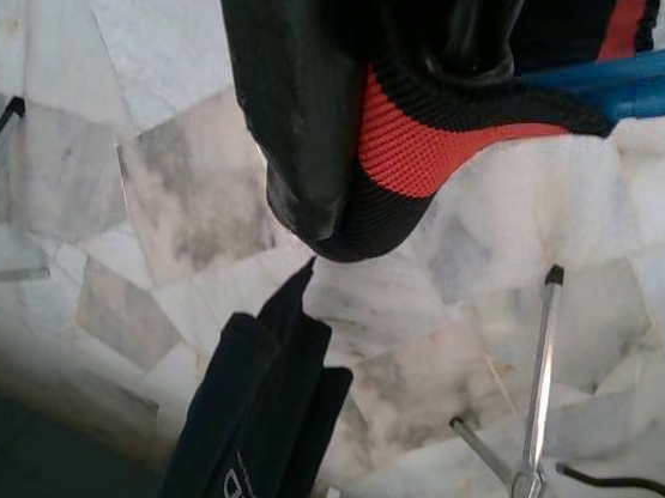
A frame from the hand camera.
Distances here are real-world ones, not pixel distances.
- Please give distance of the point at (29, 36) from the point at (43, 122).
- 0.163 metres
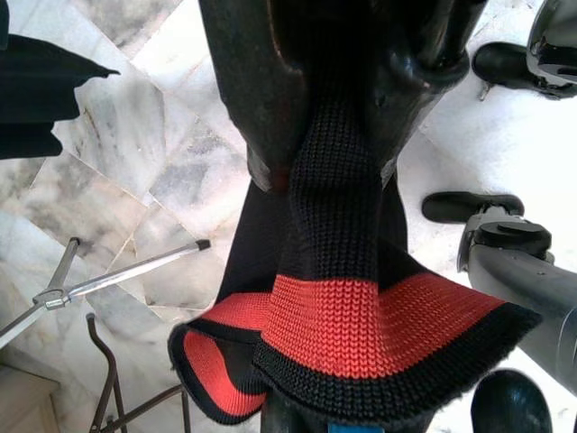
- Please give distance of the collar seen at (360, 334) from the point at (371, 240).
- 0.015 metres
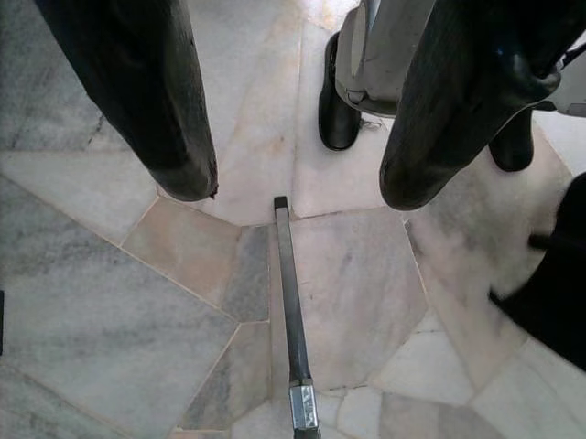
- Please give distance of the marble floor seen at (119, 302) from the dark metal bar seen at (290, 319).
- 0.317 metres
